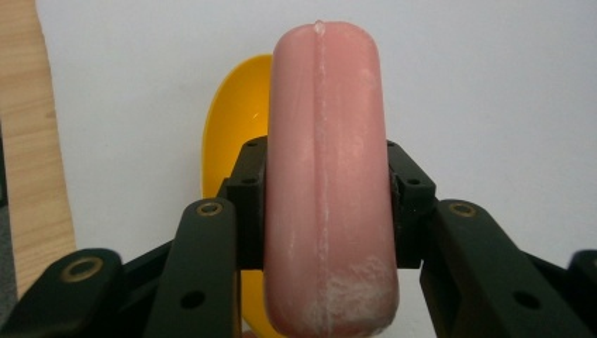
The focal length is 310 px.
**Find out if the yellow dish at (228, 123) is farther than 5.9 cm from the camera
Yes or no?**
yes

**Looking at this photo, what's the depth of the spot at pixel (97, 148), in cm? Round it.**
Depth: 18 cm.

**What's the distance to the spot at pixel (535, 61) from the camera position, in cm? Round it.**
Roughly 23 cm.

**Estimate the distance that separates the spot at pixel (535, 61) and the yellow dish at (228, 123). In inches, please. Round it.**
Somewhere around 9 in.

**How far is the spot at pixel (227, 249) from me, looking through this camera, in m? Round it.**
The spot at pixel (227, 249) sits about 0.06 m away.

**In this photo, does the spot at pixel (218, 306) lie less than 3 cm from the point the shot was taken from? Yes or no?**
no

